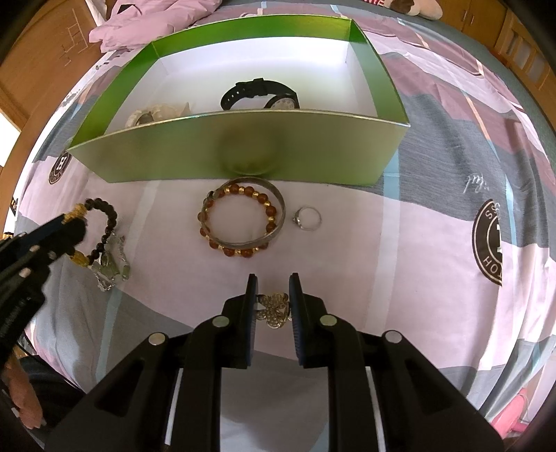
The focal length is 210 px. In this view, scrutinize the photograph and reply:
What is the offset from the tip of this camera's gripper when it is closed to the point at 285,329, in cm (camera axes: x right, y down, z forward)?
(0.6, 3.2, 0.1)

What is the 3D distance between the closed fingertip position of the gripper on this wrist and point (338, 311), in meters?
0.05

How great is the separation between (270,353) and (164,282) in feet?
0.31

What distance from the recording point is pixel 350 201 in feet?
0.51

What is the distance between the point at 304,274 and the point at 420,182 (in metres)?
0.13

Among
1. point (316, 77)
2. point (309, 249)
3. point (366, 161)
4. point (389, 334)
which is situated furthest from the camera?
point (316, 77)

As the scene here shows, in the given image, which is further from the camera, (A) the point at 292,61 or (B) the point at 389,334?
(A) the point at 292,61

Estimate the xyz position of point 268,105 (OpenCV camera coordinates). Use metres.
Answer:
(-0.005, -0.099, 0.155)

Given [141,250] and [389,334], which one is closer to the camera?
[389,334]

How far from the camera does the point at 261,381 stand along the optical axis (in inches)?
4.65

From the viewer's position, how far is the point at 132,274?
0.15 meters

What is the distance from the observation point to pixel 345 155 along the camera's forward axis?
0.12m

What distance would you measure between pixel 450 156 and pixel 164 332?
0.31 m

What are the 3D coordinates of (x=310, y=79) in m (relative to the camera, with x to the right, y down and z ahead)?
(0.042, -0.172, 0.205)

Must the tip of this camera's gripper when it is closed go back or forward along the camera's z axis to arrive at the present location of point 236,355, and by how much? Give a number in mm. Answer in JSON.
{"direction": "back", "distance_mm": 64}

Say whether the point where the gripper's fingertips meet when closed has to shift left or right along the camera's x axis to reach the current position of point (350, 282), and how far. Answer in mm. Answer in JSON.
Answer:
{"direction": "right", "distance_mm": 51}

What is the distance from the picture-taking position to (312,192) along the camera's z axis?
0.525 ft

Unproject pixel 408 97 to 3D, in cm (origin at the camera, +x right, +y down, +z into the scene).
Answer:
(16.2, -15.6, 18.7)

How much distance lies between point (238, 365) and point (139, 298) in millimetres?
125

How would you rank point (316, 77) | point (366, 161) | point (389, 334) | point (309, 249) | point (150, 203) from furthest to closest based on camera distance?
point (316, 77), point (150, 203), point (309, 249), point (366, 161), point (389, 334)

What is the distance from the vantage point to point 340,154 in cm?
12.4

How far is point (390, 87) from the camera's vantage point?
0.339 ft

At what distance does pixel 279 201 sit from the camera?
158 millimetres

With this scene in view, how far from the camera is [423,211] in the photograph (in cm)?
14.7

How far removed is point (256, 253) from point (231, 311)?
0.06m

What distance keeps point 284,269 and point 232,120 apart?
0.327 feet
